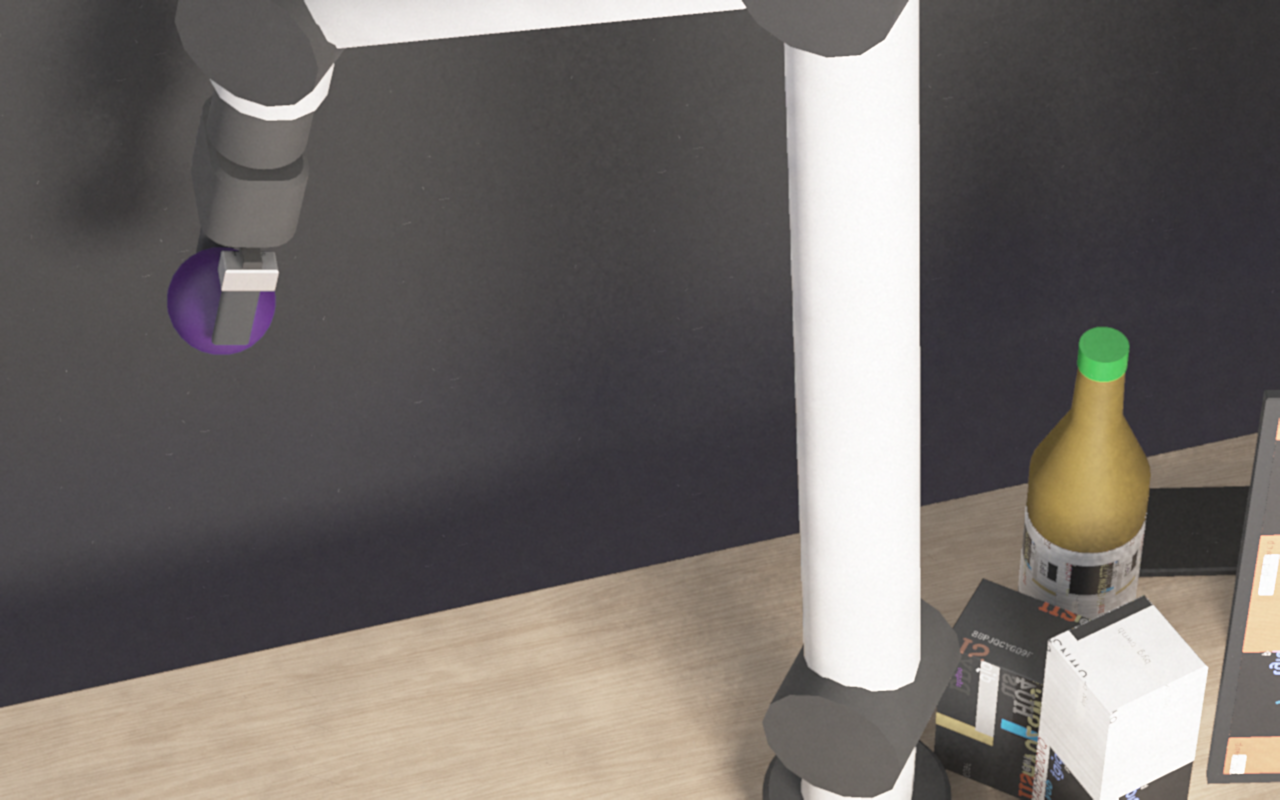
(1) Need depth of the bottle at (1087, 492) from the camera. Measure in centimeters.
Solution: 264 cm
(2) Is the box at (998, 688) nearer than 100 cm to the camera or not? True or false?
Solution: false
(3) Tell me the distance between the box at (998, 688) and the bottle at (1087, 492). Measure in centimeters.
Solution: 14 cm
(4) Length of the straight line joining the spot at (1010, 790) and the spot at (777, 728)? Measure in centimeters.
Solution: 21 cm
